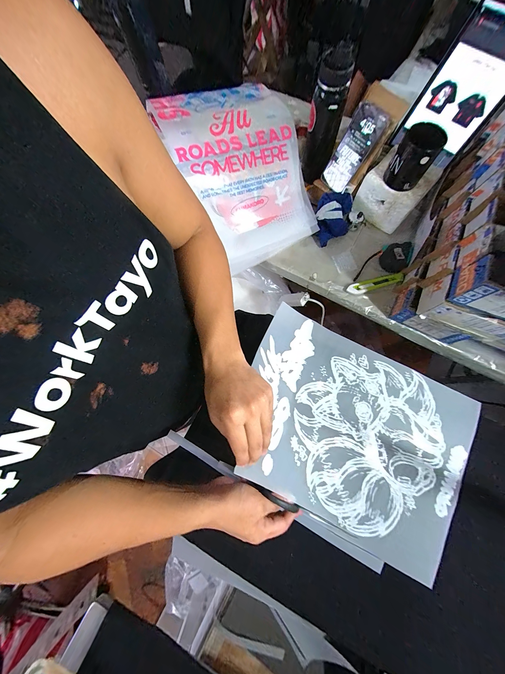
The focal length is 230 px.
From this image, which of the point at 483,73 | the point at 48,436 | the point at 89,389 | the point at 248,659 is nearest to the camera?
the point at 48,436

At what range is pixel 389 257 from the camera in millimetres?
617

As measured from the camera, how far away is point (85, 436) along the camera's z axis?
0.21 m

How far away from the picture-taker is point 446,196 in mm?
586

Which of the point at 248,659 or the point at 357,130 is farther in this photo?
the point at 357,130

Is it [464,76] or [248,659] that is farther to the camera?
[464,76]

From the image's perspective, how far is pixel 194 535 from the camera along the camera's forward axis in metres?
0.38

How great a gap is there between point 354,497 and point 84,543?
37.3cm

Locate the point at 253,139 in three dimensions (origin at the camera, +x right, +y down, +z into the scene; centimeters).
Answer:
(0.4, -48.0, 55.9)

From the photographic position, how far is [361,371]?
16.88 inches

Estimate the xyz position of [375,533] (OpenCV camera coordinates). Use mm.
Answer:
(194, 309, 362)

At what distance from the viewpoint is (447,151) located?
563 mm

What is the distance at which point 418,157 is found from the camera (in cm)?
48.1

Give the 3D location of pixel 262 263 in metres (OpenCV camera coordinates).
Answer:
(0.029, -0.213, 0.667)

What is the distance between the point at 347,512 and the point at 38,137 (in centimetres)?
53.9

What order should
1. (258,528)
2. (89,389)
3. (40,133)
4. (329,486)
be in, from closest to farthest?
(40,133) < (89,389) < (258,528) < (329,486)

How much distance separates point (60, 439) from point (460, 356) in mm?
791

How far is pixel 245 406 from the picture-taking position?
0.26m

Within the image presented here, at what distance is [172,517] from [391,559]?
0.34 meters

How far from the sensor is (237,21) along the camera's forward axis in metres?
1.14

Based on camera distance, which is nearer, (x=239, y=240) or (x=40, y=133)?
(x=40, y=133)

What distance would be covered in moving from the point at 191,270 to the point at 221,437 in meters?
0.29

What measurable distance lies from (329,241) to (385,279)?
0.598 ft
